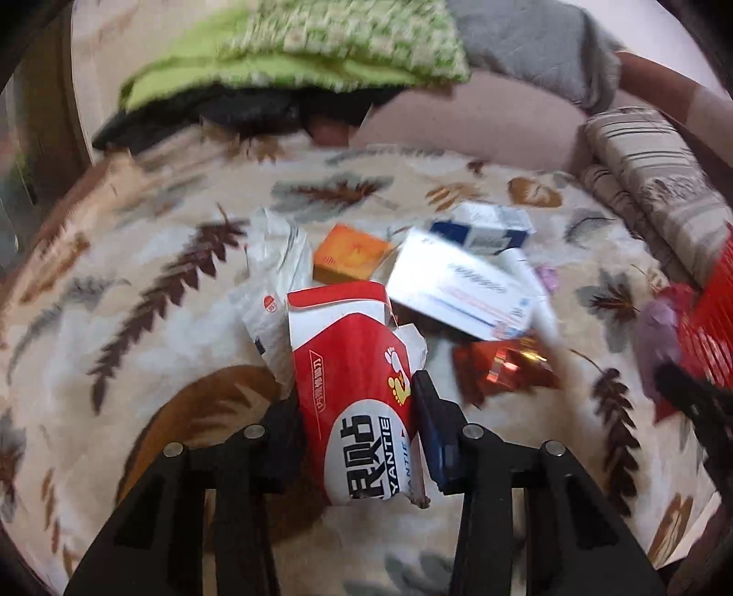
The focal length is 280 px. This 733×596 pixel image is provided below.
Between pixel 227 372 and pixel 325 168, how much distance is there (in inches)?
12.52

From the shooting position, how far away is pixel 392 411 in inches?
3.31

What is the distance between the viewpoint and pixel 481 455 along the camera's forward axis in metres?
0.064

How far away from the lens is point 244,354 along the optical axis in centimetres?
17.1

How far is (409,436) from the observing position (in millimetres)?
87

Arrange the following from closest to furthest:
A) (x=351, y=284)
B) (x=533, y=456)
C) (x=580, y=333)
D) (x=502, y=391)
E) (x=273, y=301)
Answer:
1. (x=533, y=456)
2. (x=351, y=284)
3. (x=273, y=301)
4. (x=502, y=391)
5. (x=580, y=333)

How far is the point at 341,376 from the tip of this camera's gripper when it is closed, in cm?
4.5

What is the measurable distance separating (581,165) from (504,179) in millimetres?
328

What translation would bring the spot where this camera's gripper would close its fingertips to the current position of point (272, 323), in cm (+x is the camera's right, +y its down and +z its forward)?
(-4.6, -2.5, 0.7)

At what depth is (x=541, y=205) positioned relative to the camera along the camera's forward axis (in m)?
0.355

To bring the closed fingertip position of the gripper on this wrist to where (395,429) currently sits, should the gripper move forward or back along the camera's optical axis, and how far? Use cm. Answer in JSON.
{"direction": "back", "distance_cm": 5.0}

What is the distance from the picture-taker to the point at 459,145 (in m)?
0.475

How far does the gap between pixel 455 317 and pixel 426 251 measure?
0.045 metres

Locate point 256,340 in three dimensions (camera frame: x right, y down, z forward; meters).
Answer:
(-0.054, 0.018, 0.133)

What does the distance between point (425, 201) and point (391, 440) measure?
294 mm

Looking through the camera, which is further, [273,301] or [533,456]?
[273,301]

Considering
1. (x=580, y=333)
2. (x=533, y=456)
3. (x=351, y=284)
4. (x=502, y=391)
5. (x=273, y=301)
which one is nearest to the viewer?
(x=533, y=456)

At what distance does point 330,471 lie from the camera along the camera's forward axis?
73 mm

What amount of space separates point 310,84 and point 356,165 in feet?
0.659

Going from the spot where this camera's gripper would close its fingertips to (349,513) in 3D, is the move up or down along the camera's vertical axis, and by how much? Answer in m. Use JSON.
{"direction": "down", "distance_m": 0.069}

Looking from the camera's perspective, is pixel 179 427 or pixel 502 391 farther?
pixel 502 391

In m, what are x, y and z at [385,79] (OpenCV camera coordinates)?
(0.038, -0.406, 0.385)

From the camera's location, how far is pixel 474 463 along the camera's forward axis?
0.064 metres

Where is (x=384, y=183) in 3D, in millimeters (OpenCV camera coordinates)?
(26, -157, 339)

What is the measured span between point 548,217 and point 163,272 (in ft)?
1.541

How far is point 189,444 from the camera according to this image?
0.406ft

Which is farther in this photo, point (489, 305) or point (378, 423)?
point (489, 305)
